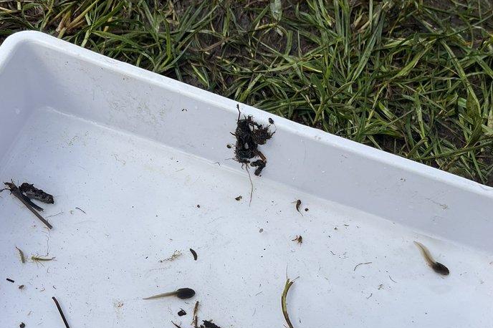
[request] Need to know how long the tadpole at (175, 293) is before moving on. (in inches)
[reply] It measures roughly 1.4in.
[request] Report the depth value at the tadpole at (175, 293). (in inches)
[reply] Approximately 22.4in.
